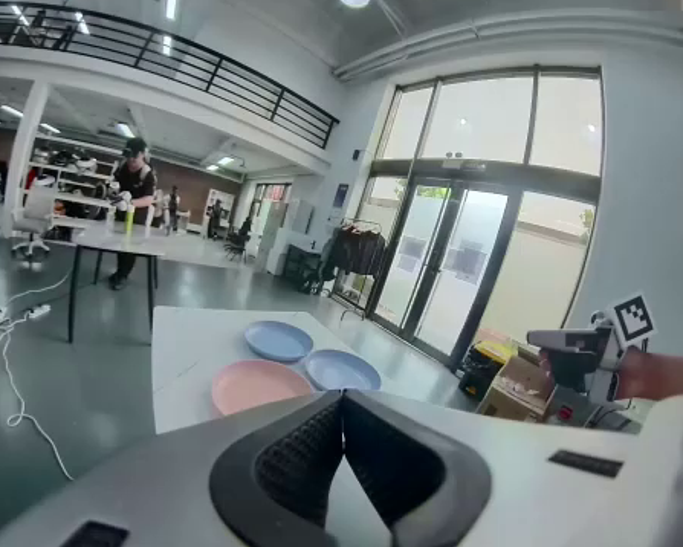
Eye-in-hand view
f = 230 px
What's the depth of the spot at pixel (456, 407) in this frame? 2.0 metres
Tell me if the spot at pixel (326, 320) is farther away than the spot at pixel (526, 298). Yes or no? Yes
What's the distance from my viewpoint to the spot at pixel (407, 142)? 3.7 metres
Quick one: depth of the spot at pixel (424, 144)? 3.4 metres
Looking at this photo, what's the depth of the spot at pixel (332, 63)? 4.1 metres
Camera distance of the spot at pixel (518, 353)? 1.8 metres
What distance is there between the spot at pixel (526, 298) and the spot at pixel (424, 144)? 2.8 metres
